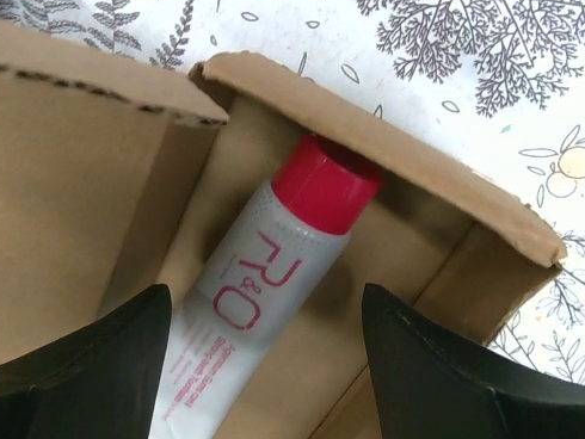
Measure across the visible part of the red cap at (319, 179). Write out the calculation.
Real size ≈ 2.5 cm
Endpoints: (290, 158), (362, 209)
Apparent size = √((362 - 290)² + (209 - 158)²) = 88 px
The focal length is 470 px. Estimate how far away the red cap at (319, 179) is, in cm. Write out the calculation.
Depth = focal length · real size / apparent size = 470 · 2.5 / 88 = 13.4 cm
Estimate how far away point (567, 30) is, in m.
0.13
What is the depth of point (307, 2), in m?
0.15
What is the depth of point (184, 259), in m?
0.18
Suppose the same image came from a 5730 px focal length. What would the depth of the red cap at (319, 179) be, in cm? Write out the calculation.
Depth = focal length · real size / apparent size = 5730 · 2.5 / 88 = 162.8 cm
